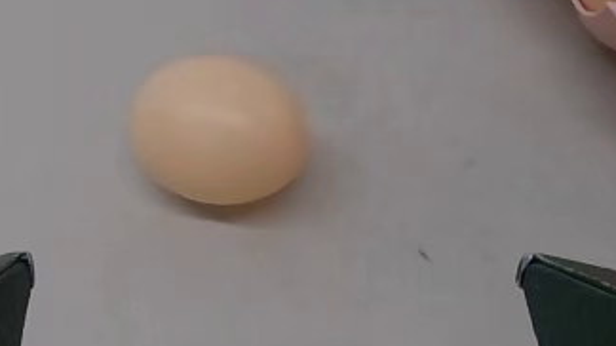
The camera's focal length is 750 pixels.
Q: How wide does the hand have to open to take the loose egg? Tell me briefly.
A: Roughly 0.046 m.
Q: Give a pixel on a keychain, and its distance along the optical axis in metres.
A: I don't see the keychain anywhere in the frame.
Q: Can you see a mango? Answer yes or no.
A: No
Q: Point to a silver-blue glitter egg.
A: I can't spot any silver-blue glitter egg.
